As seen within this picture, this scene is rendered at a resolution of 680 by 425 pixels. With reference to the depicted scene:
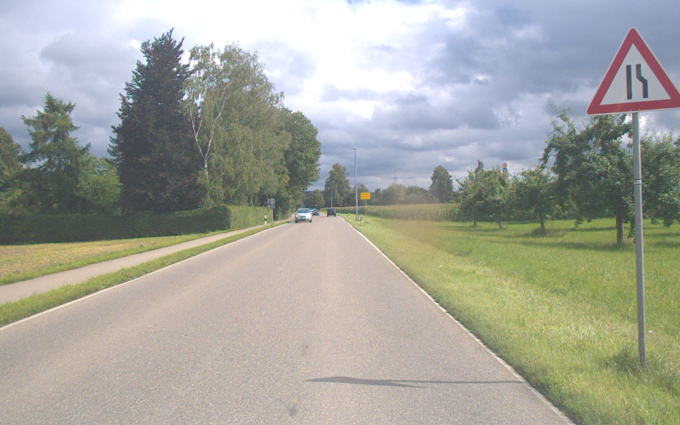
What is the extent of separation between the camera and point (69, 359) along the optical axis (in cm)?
639

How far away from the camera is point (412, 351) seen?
21.4ft

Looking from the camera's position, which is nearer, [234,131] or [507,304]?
[507,304]

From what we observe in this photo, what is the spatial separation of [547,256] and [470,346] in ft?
42.4

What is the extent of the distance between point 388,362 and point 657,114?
340 cm

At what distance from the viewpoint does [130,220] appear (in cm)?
6332

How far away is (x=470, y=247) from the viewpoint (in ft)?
70.6

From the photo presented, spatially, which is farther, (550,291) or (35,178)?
(35,178)

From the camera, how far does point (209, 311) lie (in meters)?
8.96

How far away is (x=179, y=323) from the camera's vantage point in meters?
8.23

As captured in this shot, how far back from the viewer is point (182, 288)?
12.1m

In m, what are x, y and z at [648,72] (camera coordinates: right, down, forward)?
(2.39, -1.03, 4.72)

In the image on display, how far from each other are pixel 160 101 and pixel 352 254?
50.7 metres

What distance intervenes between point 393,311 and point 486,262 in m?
9.74

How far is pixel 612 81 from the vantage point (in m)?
5.55

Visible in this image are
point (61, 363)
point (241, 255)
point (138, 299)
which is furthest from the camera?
point (241, 255)

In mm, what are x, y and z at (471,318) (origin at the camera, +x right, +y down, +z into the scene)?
(1758, 1346, 8171)

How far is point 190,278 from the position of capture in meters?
13.7

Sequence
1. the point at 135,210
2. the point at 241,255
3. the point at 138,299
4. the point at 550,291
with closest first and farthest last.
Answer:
1. the point at 138,299
2. the point at 550,291
3. the point at 241,255
4. the point at 135,210

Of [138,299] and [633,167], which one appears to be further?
[633,167]

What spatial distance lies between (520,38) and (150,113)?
201 ft

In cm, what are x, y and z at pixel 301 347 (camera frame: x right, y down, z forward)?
(-42, 140, 671)

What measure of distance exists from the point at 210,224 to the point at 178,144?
827cm
